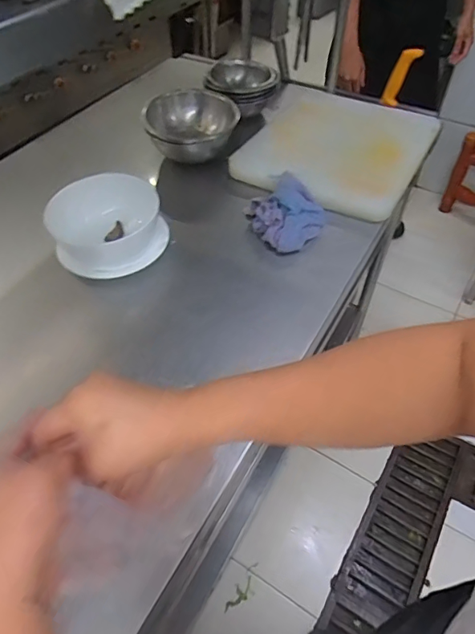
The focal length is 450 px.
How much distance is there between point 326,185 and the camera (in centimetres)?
88.5

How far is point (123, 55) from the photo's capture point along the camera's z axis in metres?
1.913

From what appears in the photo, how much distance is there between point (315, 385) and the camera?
0.330 metres

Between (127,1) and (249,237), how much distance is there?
0.454m

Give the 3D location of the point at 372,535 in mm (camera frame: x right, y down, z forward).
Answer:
(398, 643, 1319)

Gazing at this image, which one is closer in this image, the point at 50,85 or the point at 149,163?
the point at 149,163

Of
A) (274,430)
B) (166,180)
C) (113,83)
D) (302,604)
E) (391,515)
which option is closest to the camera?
(274,430)

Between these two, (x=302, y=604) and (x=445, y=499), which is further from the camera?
(x=445, y=499)

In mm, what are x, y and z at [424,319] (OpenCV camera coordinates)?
(750, 8, 1794)

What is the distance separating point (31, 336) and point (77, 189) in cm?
26.3

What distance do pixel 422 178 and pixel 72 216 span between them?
6.929 ft

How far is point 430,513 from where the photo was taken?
4.434ft

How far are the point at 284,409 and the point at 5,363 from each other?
61.1 centimetres

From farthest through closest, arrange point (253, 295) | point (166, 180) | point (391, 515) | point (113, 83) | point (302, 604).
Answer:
point (113, 83), point (391, 515), point (302, 604), point (166, 180), point (253, 295)

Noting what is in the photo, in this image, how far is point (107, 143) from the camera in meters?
1.255

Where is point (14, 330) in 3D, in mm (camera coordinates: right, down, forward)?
(-378, 22, 761)

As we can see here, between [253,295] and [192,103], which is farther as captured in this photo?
[192,103]

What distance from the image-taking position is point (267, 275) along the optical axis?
2.478 ft

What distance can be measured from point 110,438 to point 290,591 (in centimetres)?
116.0

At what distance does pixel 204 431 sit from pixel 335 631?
116.5cm

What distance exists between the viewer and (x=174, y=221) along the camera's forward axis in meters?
0.865

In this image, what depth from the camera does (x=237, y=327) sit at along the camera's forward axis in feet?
2.273

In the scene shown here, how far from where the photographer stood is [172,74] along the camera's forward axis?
4.014 ft
